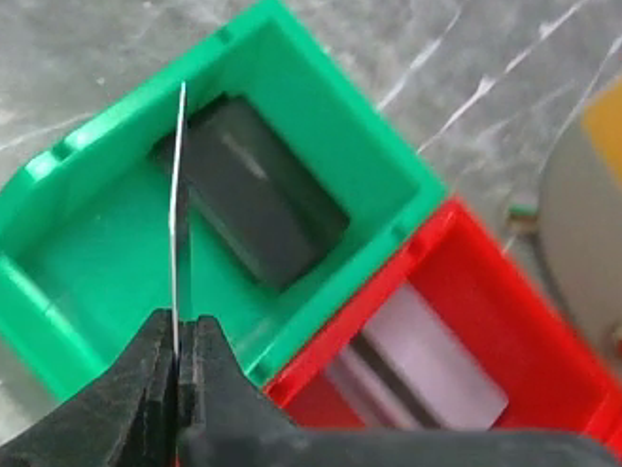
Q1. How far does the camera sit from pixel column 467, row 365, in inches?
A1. About 15.3 in from the camera.

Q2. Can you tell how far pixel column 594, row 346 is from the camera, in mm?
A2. Depth: 423 mm.

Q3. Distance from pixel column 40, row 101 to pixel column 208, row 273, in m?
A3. That's roughly 0.119 m.

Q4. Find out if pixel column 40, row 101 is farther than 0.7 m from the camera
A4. nope

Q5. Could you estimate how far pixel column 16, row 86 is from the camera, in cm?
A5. Approximately 35.1 cm.

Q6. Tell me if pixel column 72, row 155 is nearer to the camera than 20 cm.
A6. nope

